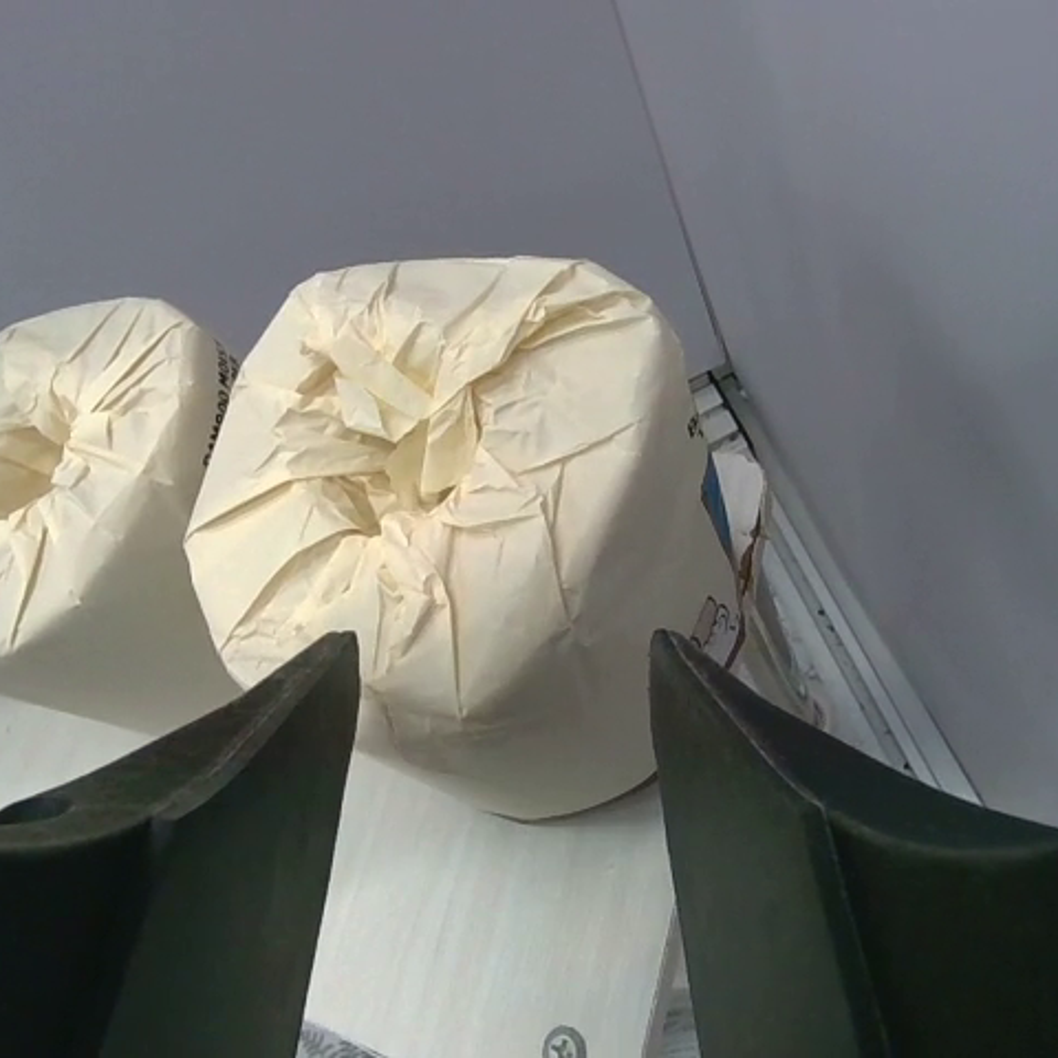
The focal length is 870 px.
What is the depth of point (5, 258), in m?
0.485
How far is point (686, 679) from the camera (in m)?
0.117
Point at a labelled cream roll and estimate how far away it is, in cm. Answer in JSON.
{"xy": [457, 468], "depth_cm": 17.4}
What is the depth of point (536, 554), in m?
0.162
